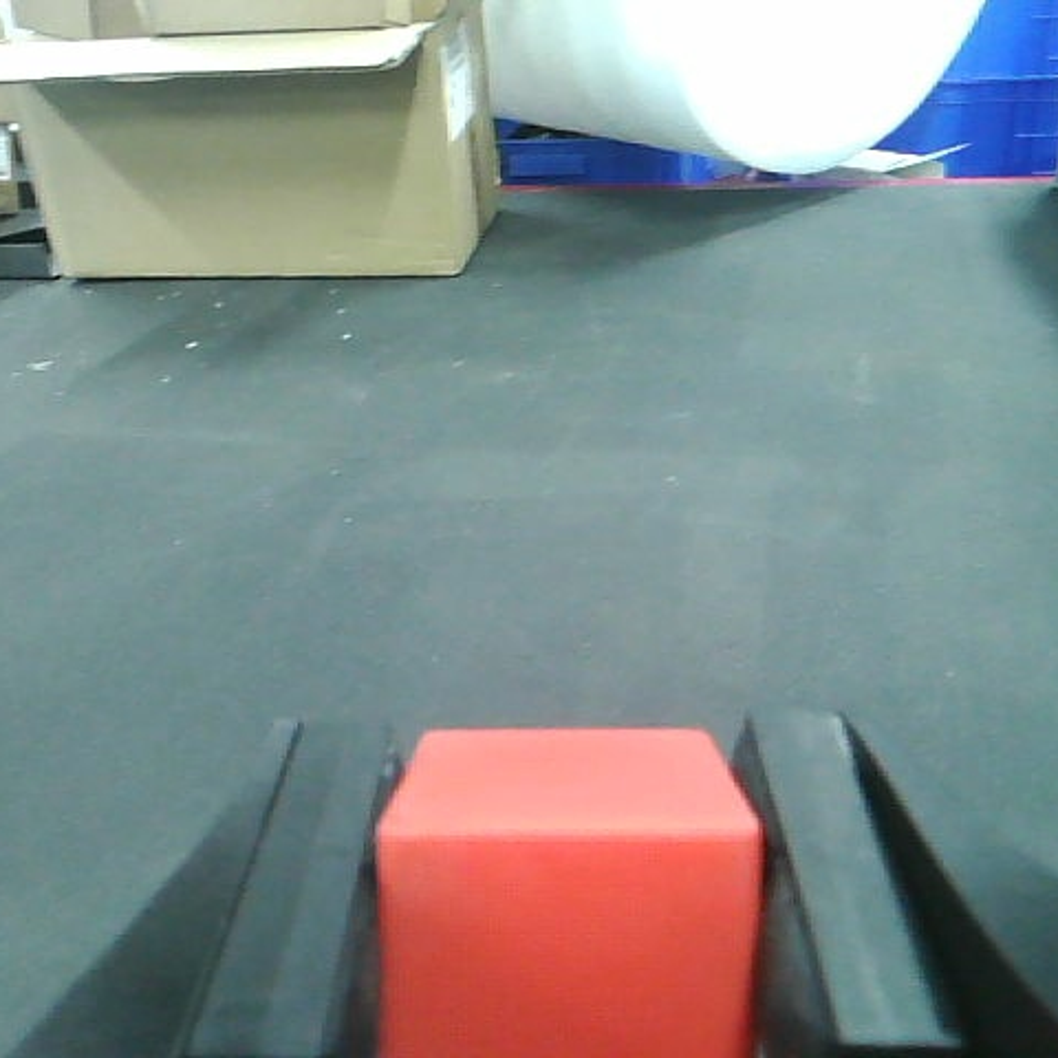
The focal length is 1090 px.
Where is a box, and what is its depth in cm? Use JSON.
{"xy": [254, 153], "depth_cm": 107.1}
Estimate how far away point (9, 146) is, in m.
1.11
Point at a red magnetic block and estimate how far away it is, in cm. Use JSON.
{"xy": [571, 871], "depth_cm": 9.0}
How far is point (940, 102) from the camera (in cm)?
146.1
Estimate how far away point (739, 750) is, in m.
0.10
